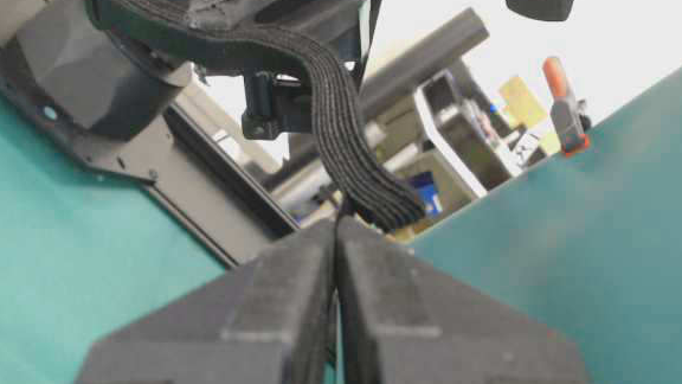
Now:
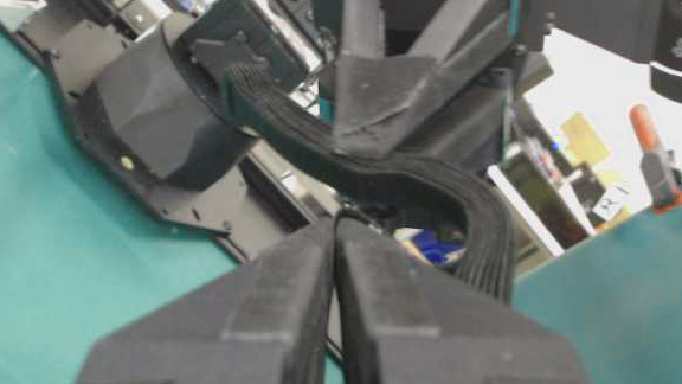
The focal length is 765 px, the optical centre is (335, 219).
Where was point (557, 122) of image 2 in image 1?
[494, 85]
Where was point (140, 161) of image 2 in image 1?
[63, 111]
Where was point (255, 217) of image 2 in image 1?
[183, 169]
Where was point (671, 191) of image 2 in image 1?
[578, 135]
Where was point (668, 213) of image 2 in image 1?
[575, 157]
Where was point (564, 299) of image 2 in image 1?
[480, 239]
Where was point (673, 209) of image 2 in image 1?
[579, 152]
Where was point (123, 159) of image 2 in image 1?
[46, 109]
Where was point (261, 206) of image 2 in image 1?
[189, 158]
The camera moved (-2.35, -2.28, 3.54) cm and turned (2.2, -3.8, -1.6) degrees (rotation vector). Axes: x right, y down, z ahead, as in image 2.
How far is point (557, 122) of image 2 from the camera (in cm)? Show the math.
Match in image 1: (494, 85)
Lens distortion: small
Without the rotation = (494, 85) rotated by (-2.2, 3.8, 1.6) degrees = (550, 118)
Shift in x = 550 − 557 = -7 px, too small to triangulate
Depth by eye ≈ 356.9 cm
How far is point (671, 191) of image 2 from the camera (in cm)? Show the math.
Match in image 1: (578, 135)
Lens distortion: small
Without the rotation = (578, 135) rotated by (-2.2, 3.8, 1.6) degrees = (636, 171)
Shift in x = 636 − 671 = -35 px
Pixels from centre = 636 − 335 = 301 px
Depth = (focal length × move right − pixels from centre × move ahead) ÷ shift = (765 × (-2.35) − 301 × 3.54) ÷ (-35) = (-1797.75 − 1065.54) ÷ (-35) = -2863.29 ÷ (-35) = 81.8 cm
